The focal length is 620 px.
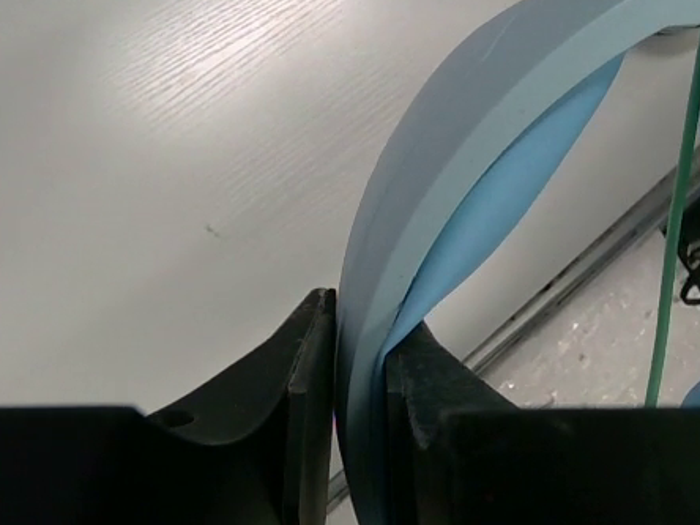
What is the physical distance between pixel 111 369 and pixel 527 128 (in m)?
0.372

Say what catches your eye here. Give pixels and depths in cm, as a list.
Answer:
- blue headband (506, 84): 9.2 cm

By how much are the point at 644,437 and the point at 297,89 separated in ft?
1.399

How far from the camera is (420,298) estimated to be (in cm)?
10.4

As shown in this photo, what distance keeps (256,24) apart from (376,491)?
38.2 centimetres

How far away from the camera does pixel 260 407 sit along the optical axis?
0.266 ft

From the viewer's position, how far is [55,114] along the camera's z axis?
399 mm

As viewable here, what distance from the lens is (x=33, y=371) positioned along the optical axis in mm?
397

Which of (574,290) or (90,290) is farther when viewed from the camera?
(574,290)

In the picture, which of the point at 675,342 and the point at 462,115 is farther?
the point at 675,342

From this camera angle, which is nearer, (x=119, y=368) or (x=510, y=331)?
(x=119, y=368)

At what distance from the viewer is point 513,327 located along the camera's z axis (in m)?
0.472

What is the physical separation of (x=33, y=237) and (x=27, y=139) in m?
0.062

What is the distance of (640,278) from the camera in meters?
0.496

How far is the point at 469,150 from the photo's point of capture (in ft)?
0.306

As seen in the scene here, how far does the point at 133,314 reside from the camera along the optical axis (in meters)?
0.411

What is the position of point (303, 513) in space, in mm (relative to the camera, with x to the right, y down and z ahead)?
(-6, 35, 88)

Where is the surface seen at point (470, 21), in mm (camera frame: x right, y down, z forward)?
(93, -187, 464)
